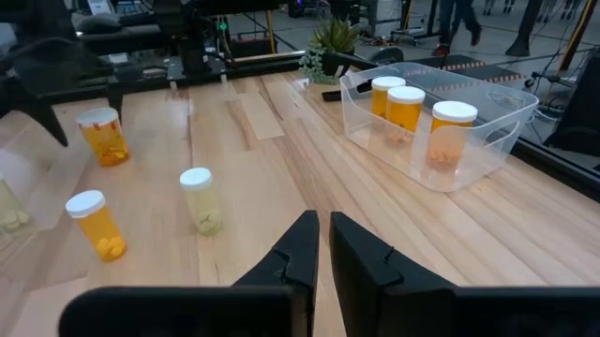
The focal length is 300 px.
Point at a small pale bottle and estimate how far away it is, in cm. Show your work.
Location: (194, 179)
Edges: (188, 206), (216, 197)
Span in the image = √((216 - 188)² + (206 - 197)²) = 29 px
Physical span ≈ 2.6 cm
Depth = focal length × physical span / span in the image = 300 × 2.6 / 29 = 26.9 cm
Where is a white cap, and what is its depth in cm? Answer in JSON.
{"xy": [88, 201], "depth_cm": 24.5}
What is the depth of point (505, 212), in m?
0.304
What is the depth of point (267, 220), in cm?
31.0
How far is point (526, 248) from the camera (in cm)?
26.8
